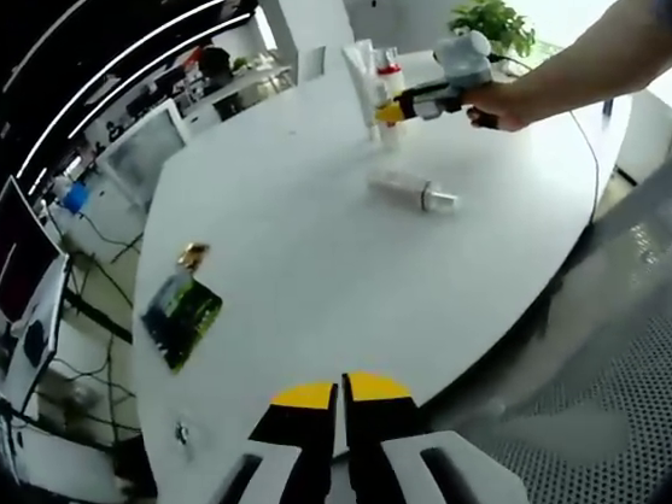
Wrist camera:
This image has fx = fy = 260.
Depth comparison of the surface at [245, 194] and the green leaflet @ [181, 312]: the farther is the surface at [245, 194].
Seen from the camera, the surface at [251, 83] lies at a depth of 197.6cm.
